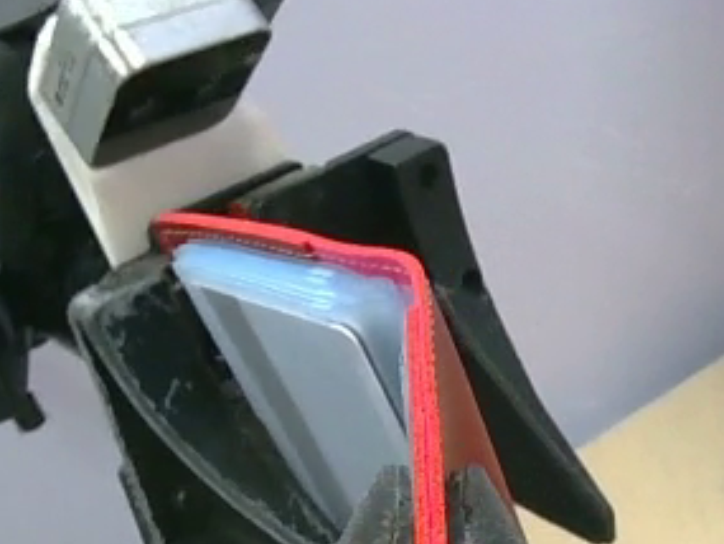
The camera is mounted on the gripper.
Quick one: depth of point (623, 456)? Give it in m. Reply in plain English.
I'd say 0.748 m.
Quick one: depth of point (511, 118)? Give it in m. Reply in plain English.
I'd say 0.690 m.
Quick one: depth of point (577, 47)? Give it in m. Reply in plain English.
I'd say 0.680 m.
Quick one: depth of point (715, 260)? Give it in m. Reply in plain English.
I'd say 0.779 m.
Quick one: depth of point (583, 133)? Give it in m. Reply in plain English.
I'd say 0.707 m.
